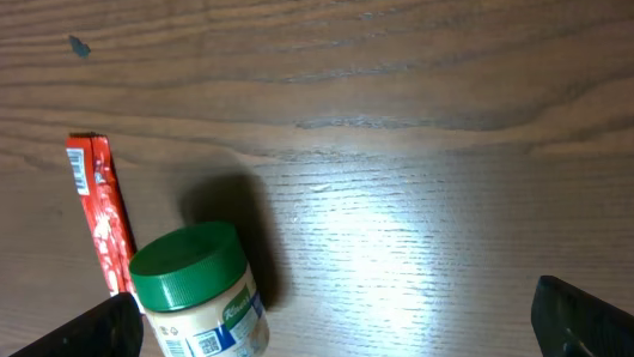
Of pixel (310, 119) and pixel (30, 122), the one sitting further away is pixel (30, 122).
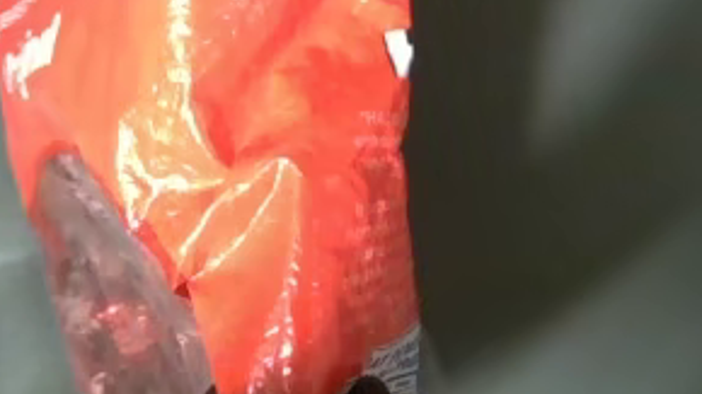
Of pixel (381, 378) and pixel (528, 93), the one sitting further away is pixel (528, 93).
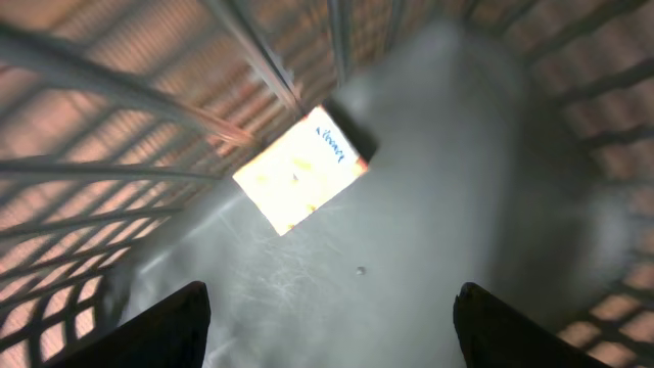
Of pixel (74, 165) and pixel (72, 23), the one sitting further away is pixel (74, 165).
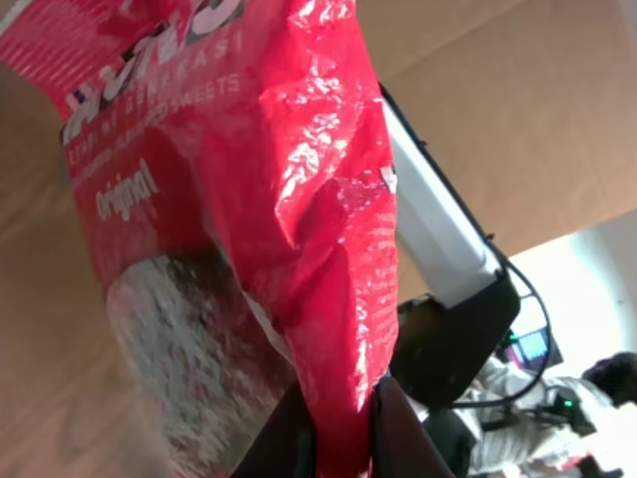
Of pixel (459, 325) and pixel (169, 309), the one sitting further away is pixel (459, 325).
